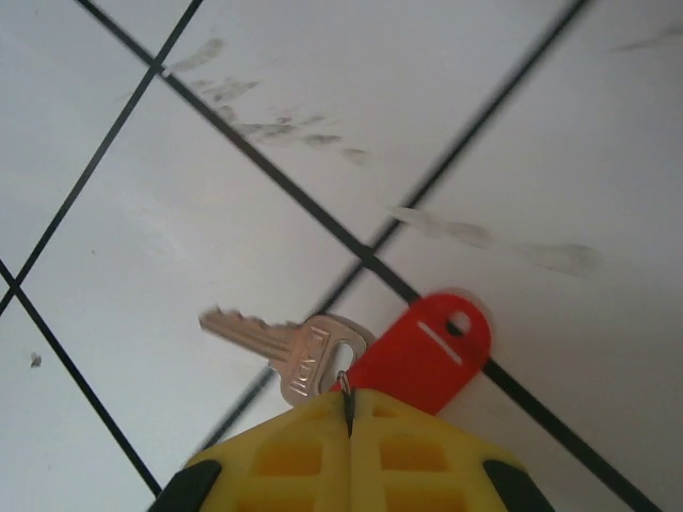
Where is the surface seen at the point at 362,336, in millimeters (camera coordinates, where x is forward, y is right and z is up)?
(111, 6, -20)

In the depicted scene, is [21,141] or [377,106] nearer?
[377,106]

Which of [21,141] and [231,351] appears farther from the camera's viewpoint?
[21,141]

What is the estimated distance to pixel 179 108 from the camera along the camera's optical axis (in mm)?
137

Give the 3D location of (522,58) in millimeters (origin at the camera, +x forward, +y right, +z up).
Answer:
(101, 44, 49)

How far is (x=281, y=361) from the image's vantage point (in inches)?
4.67

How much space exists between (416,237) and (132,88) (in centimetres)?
11.2

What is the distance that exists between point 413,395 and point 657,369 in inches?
2.06

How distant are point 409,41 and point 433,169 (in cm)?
3.6

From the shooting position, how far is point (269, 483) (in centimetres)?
5.8

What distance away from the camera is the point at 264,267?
122mm

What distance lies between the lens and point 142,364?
0.14 meters

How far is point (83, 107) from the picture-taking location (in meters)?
0.15

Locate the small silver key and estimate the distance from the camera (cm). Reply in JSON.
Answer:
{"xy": [286, 347], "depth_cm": 11.8}

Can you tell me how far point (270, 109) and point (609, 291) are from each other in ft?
0.33

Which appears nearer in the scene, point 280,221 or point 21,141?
point 280,221

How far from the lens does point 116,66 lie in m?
0.15

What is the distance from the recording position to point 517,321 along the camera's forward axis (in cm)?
9.8
